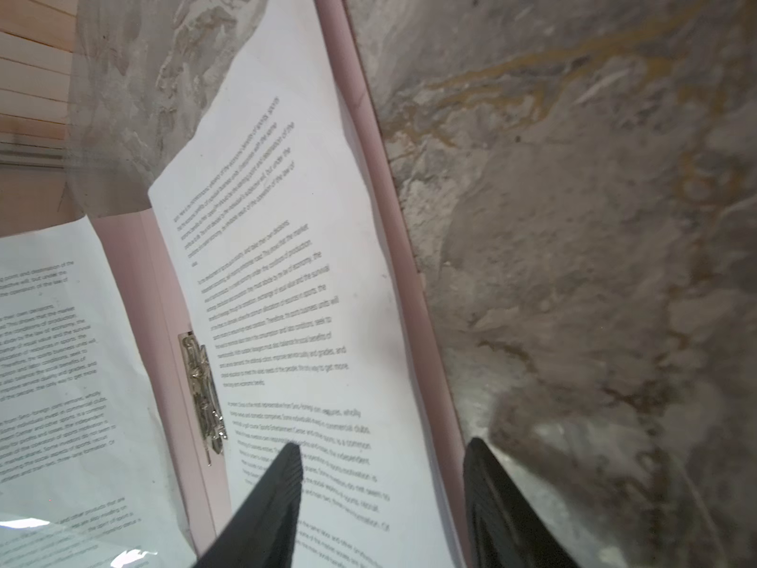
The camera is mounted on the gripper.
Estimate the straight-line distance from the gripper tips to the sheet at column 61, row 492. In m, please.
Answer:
I'd put it at 0.306 m.
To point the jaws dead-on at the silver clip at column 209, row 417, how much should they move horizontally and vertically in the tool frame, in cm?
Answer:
The gripper should go 12.3 cm left and 10.8 cm down.
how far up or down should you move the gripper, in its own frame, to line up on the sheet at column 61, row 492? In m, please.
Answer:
The up/down move of the end effector in its own frame that lines it up with the sheet at column 61, row 492 is 0.163 m down.
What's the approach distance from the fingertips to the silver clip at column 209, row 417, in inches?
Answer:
Around 4.3 in to go.
